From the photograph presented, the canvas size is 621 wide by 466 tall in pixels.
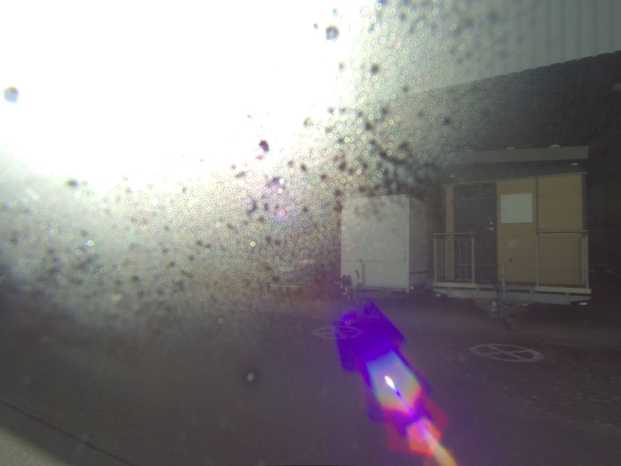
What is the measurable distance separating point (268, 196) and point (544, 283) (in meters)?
18.2

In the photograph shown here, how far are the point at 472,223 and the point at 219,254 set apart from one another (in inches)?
302

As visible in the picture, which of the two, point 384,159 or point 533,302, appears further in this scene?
point 384,159

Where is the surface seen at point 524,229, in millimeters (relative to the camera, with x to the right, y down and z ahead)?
(4183, -60, 7489)

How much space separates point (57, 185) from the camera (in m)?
23.4

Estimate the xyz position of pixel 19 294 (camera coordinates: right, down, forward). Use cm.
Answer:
(-902, 181, 1168)

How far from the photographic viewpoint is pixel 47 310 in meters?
8.51

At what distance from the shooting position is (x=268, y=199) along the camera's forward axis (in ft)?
80.8

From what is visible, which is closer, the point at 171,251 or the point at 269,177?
the point at 171,251

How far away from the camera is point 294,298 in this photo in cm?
1008

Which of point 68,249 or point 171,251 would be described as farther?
point 68,249

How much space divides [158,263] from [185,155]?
18.3 ft

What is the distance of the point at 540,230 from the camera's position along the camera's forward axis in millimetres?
7337

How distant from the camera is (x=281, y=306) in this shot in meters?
8.60

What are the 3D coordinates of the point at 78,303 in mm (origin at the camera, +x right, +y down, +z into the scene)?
(-5876, 1712, 9552)

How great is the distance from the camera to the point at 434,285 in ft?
27.6

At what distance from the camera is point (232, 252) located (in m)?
13.3

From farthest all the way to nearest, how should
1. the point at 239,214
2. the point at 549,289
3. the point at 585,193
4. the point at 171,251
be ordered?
the point at 239,214 > the point at 171,251 > the point at 585,193 > the point at 549,289

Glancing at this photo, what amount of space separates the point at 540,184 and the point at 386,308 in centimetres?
386

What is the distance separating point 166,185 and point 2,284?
9678 mm

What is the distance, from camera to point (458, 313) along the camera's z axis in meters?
7.85

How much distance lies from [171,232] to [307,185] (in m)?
8.94

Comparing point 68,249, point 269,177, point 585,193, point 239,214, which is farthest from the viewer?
point 239,214
